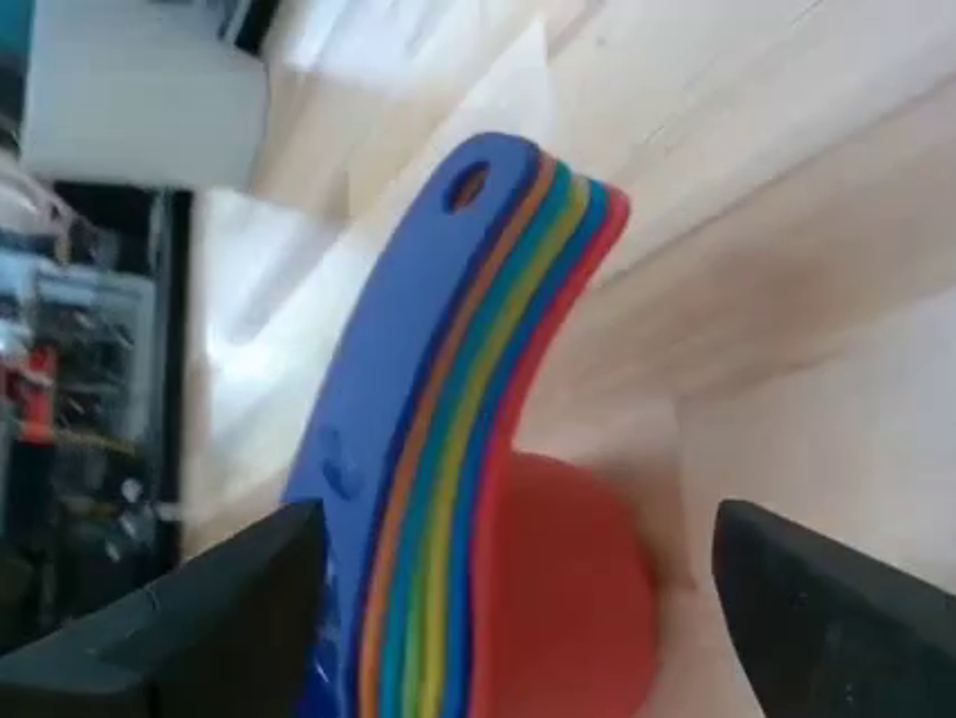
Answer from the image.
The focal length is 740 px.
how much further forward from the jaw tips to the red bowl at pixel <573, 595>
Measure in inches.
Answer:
Still 1.2 in.
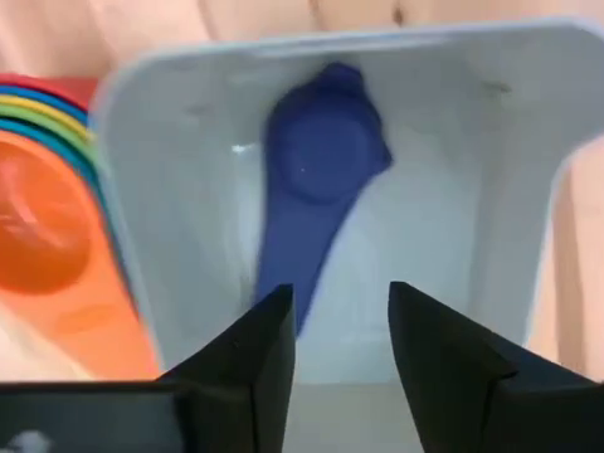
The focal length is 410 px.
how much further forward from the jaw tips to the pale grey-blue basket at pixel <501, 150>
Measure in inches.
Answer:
Still 3.5 in.
